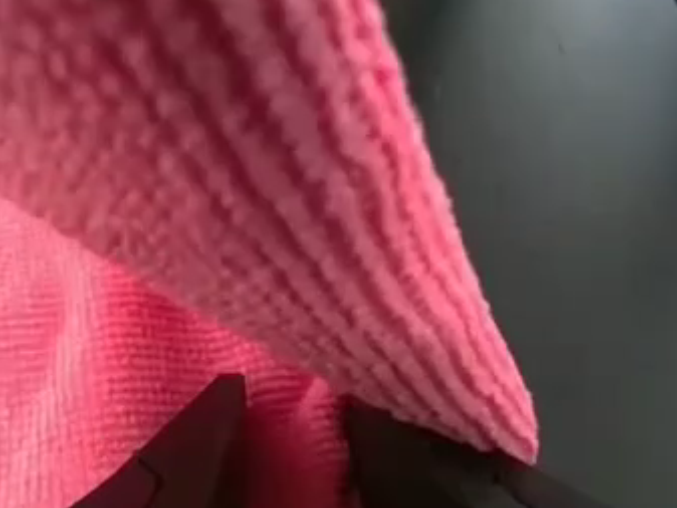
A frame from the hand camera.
Question: I need to know which is nearer the camera, the towel located at [195, 107] or the spot at [593, 249]. Use a full sentence.
Answer: In the comparison between the towel located at [195, 107] and the spot at [593, 249], the closer to the camera is the towel located at [195, 107].

Question: Which is at less depth: the spot at [438, 408] or the spot at [55, 382]? Use a full sentence.
Answer: In the comparison between the spot at [438, 408] and the spot at [55, 382], the closer to the camera is the spot at [438, 408].

Question: What's the z-distance of the spot at [561, 243] from the camera? In m, please. Use a full sentence.
Answer: The distance between the lens and the spot at [561, 243] is 0.157m.

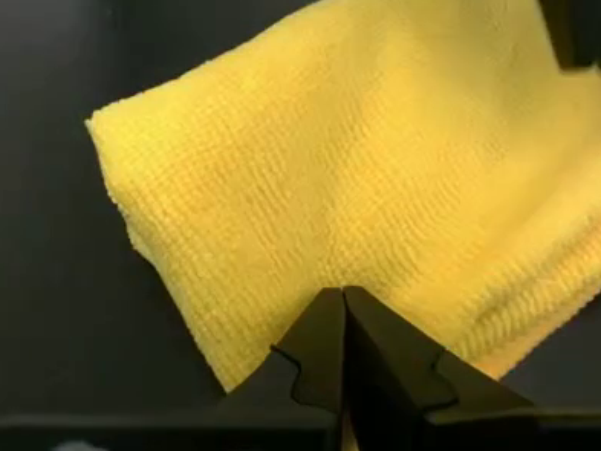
Question: I need to know which is nearer the camera, the spot at [210, 361] or the spot at [354, 74]. Use a full sentence.
Answer: In the comparison between the spot at [210, 361] and the spot at [354, 74], the closer to the camera is the spot at [210, 361].

Question: Which is at less depth: the spot at [297, 358] or the spot at [141, 271]? Use a full sentence.
Answer: In the comparison between the spot at [297, 358] and the spot at [141, 271], the closer to the camera is the spot at [297, 358].

Question: What's the z-distance of the spot at [392, 402] from the camera? In m, please. Use a full sentence.
Answer: The distance between the lens and the spot at [392, 402] is 0.068m.

